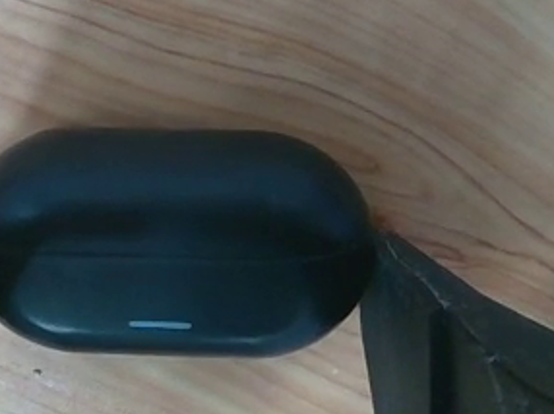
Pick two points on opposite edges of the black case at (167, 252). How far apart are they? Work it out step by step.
True span ~ 3.6 cm
Edges: (165, 355), (170, 130)
Apparent span = sqrt((170 - 165)**2 + (355 - 130)**2) = 225 px
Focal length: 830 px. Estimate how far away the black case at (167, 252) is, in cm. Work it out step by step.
Distance from the camera = focal length * true span / apparent span = 830 * 3.6 / 225 = 13.3 cm
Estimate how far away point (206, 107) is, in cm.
14.1
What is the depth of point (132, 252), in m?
0.12
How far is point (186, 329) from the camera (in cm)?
13.0
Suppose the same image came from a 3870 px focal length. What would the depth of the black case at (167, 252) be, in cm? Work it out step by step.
Distance from the camera = focal length * true span / apparent span = 3870 * 3.6 / 225 = 61.9 cm
